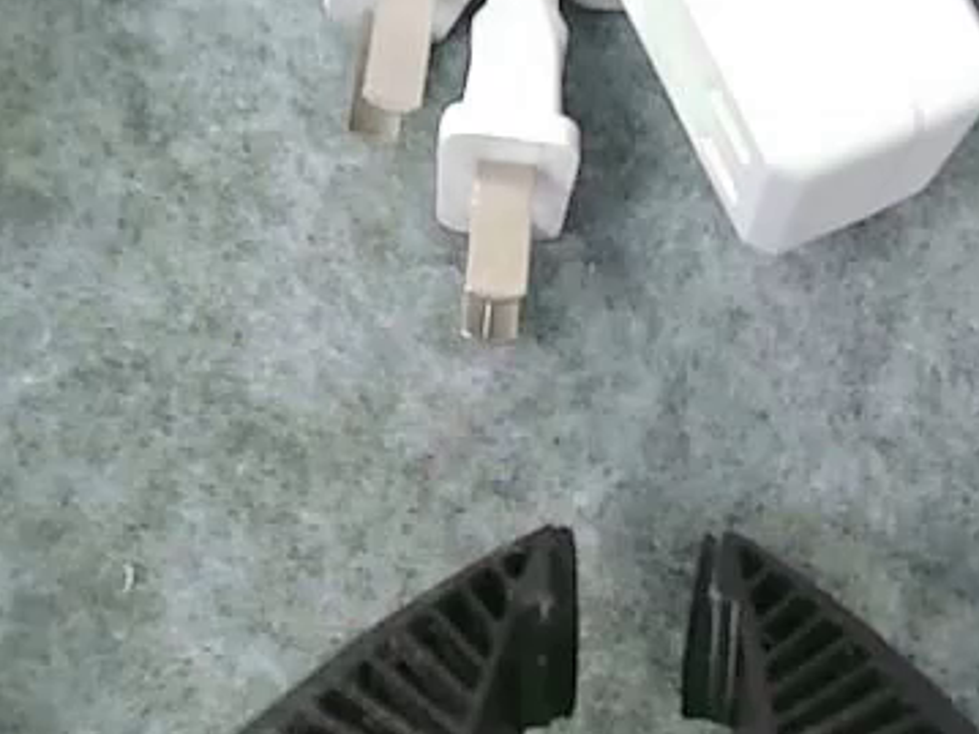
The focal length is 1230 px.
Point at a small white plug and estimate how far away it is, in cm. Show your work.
Location: (511, 145)
Endpoints: (448, 111), (563, 111)
Size in pixels = 563 - 448 = 115 px
Actual size ≈ 1.2 cm
Depth = focal length * actual size / size in pixels = 1230 * 1.2 / 115 = 12.8 cm
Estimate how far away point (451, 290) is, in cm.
14.3
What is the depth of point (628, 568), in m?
0.14
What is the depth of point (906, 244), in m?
0.14
